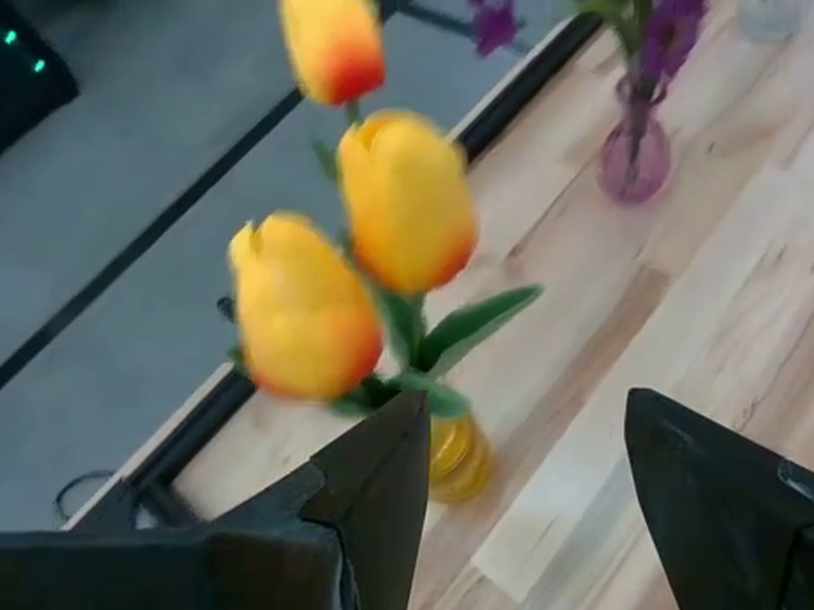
Q: Would a person facing the camera need to reach to their right to get the purple blossom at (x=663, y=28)?
A: No
Q: Pushing the purple blossom over toward the long green leaf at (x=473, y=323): right or left, camera view?
A: Left
Q: Consider two claims. First: the orange-yellow tulip-like bud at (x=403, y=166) is farther from the lens than the long green leaf. Second: the long green leaf is farther from the lens than the orange-yellow tulip-like bud. Which one is correct, the first claim or the second claim?
A: The second claim
Q: Suppose a lens blur is added that grows stronger with distance from the camera. Which of the purple blossom or the orange-yellow tulip-like bud would be less blurred?
A: The orange-yellow tulip-like bud
